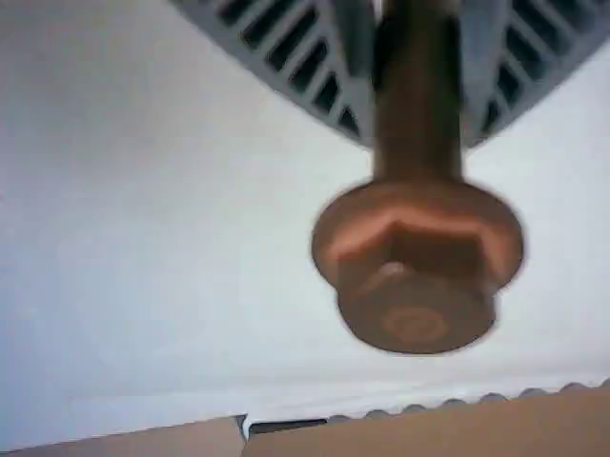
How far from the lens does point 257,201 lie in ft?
1.012

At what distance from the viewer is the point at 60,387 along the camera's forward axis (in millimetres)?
276

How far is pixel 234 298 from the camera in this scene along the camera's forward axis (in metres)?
0.305

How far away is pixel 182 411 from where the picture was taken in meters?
0.273

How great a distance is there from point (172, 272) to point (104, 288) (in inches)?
1.85

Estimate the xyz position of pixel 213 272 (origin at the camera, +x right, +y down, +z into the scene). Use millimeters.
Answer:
(-65, 31, 307)

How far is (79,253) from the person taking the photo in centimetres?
30.3

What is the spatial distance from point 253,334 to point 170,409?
0.226ft

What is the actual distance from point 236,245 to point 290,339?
0.076 m

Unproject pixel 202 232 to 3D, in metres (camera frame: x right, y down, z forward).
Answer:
(-0.073, 0.003, 0.308)

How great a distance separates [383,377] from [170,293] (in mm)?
158

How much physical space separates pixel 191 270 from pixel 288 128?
122 mm

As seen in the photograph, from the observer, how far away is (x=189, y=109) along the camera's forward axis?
296 millimetres

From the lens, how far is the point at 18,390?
0.274m

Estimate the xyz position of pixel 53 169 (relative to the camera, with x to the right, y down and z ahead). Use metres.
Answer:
(-0.174, -0.041, 0.301)

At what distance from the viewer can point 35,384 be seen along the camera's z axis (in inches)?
10.87

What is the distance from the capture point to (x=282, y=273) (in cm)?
30.9
